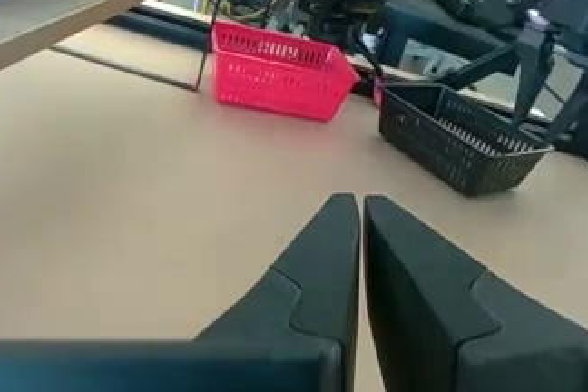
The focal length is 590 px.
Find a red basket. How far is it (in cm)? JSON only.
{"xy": [285, 73], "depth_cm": 60.8}
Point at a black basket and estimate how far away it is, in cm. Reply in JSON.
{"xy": [454, 137], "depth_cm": 55.9}
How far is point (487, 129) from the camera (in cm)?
65.4
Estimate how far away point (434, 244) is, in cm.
8.2
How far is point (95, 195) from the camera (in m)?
0.414
